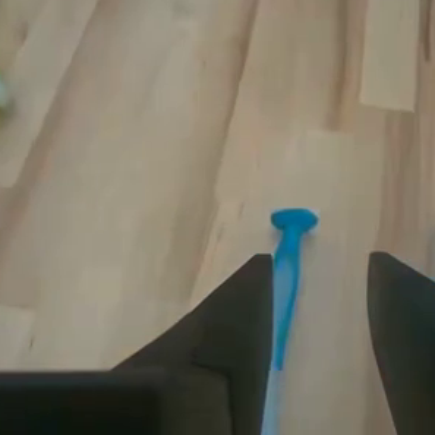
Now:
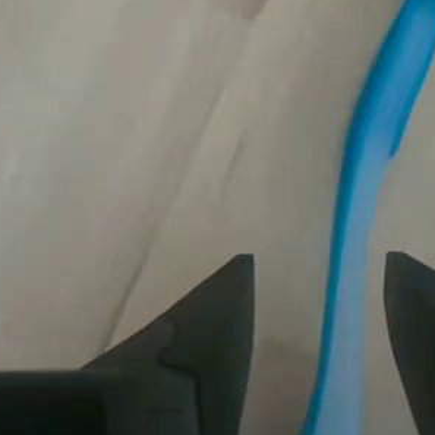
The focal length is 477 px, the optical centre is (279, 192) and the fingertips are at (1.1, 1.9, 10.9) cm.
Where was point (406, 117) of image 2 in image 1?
[284, 337]
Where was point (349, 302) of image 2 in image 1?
out of view
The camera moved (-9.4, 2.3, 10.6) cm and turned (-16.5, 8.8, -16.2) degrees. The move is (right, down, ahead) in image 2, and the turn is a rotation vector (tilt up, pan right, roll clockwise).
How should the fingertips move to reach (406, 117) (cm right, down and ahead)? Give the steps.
Same point in image 1: (284, 337)
Lens distortion: small
Without the rotation = (284, 337) rotated by (16.5, -8.8, 16.2) degrees = (191, 184)
Parallax in x = 191 − 406 = -215 px
Pixels from centre = 191 − 279 = -88 px
Depth = (focal length × move right − pixels from centre × move ahead) / parallax = (477 × (-9.4) − (-88) × 10.6) / (-215) = (-4483.8 − (-932.8)) / (-215) = -3551 / (-215) = 16.5 cm
Right of the camera = (x − centre x) × depth / focal length = (406 − 279) × 16.5 / 477 = 4.4 cm
Down from the camera = (y − centre y) × depth / focal length = (117 − 192) × 16.5 / 477 = -2.6 cm
From the fingertips = (right, down, depth) − fingertips = (4.4, -2.6, 16.5) − (1.1, 1.9, 10.9) = (3.3, -4.5, 5.6) cm
Between the fingers? no
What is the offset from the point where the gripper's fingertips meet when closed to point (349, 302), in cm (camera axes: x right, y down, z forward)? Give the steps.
Same point in image 1: out of view, so can't triangulate
Depth ≈ 15.8 cm
Right of the camera = (x − centre x) × depth / focal length = (349 − 279) × 15.8 / 477 = 2.3 cm
Down from the camera = (y − centre y) × depth / focal length = (302 − 192) × 15.8 / 477 = 3.6 cm
From the fingertips = (right, down, depth) − fingertips = (2.3, 3.6, 15.8) − (1.1, 1.9, 10.9) = (1.2, 1.7, 4.9) cm
Between the fingers? no
